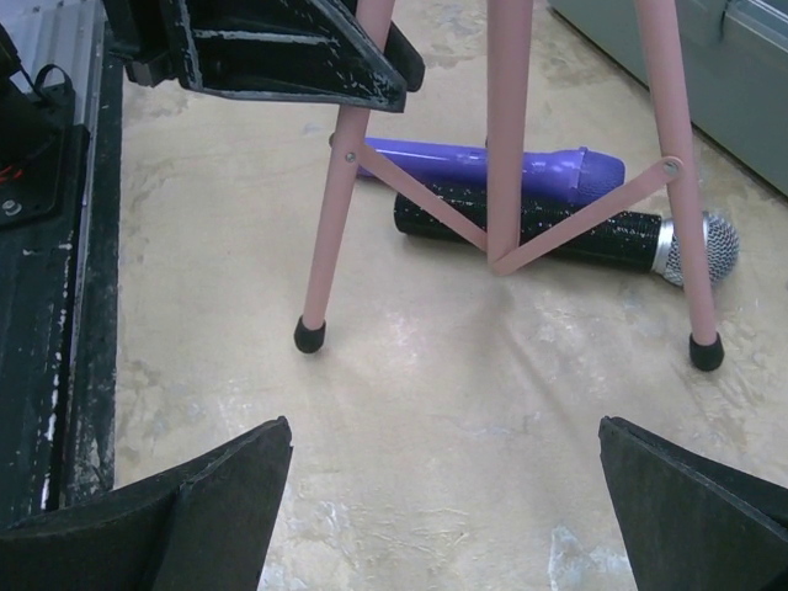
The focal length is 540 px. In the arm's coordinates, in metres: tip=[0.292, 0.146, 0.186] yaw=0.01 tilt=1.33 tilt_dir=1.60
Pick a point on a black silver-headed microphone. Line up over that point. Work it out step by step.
Black silver-headed microphone: at (633, 243)
Spot straight below the gripper: (476, 548)
Error right in the picture ≈ 0.111 m
Error up in the picture ≈ 0.173 m
Picture right, in the arm's axes = (cos(yaw), sin(yaw)) = (cos(0.01), sin(0.01)) = (1.000, 0.010)
Picture up, in the arm's axes = (-sin(yaw), cos(yaw)) = (-0.010, 1.000)
Move = error right × picture right + error up × picture up = 0.111 × (1.000, 0.010) + 0.173 × (-0.010, 1.000) = (0.109, 0.174) m
Target = tip + move = (0.292, 0.146) + (0.109, 0.174) = (0.401, 0.320) m
Length of the move = √(0.109² + 0.174²) = 0.205 m
Lined up before the move (within 0.02 m)? 0.205 ≥ 0.02, so no
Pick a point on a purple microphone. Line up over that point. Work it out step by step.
Purple microphone: at (568, 175)
Spot straight below the gripper: (476, 548)
Error right in the picture ≈ 0.071 m
Error up in the picture ≈ 0.211 m
Picture right, in the arm's axes = (cos(yaw), sin(yaw)) = (cos(0.01), sin(0.01)) = (1.000, 0.010)
Picture up, in the arm's axes = (-sin(yaw), cos(yaw)) = (-0.010, 1.000)
Move = error right × picture right + error up × picture up = 0.071 × (1.000, 0.010) + 0.211 × (-0.010, 1.000) = (0.069, 0.212) m
Target = tip + move = (0.292, 0.146) + (0.069, 0.212) = (0.361, 0.358) m
Length of the move = √(0.069² + 0.212²) = 0.223 m
Lined up before the move (within 0.02 m)? 0.223 ≥ 0.02, so no
